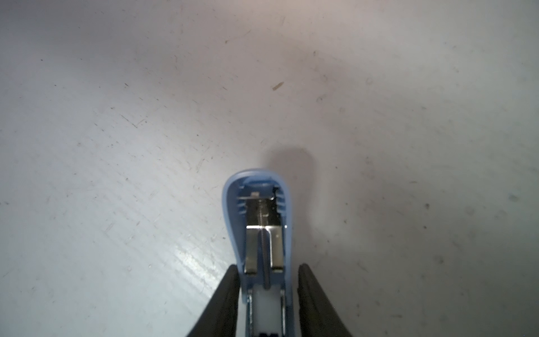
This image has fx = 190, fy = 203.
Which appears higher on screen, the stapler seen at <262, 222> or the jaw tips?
the stapler seen at <262, 222>
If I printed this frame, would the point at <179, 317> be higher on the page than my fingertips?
no
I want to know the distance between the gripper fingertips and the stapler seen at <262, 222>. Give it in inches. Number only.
1.1
